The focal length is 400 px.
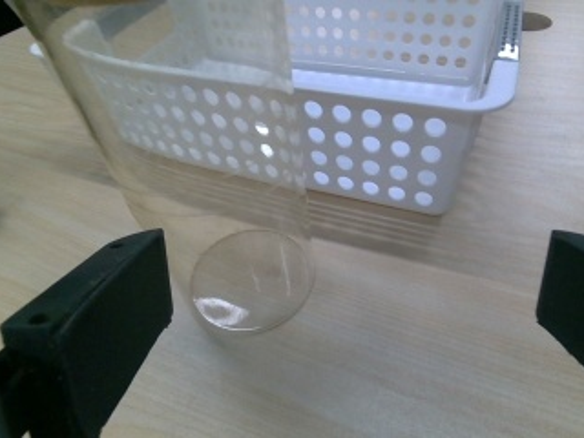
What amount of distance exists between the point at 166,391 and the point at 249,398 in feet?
0.11

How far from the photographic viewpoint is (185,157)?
110mm

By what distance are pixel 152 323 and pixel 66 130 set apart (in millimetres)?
292

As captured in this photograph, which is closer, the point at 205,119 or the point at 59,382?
the point at 59,382

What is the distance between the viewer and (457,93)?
0.29 meters

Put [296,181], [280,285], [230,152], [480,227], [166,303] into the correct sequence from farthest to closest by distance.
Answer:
[480,227] → [280,285] → [296,181] → [230,152] → [166,303]

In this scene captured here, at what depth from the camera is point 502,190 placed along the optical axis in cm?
22.0

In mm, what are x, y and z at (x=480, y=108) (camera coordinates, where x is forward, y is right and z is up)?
(148, 73, 43)

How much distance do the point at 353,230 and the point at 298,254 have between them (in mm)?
63

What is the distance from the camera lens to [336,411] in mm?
152

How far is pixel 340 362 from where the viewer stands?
165 mm

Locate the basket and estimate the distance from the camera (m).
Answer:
(387, 128), 0.176 m

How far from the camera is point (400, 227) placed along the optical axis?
210mm

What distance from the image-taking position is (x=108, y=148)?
11.2cm

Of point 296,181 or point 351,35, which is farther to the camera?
point 351,35

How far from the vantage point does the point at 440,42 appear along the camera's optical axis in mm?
289

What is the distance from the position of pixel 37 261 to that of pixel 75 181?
0.07 metres

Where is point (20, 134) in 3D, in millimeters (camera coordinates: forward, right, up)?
(324, -212, 67)

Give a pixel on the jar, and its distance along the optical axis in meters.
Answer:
(205, 183), 0.116 meters
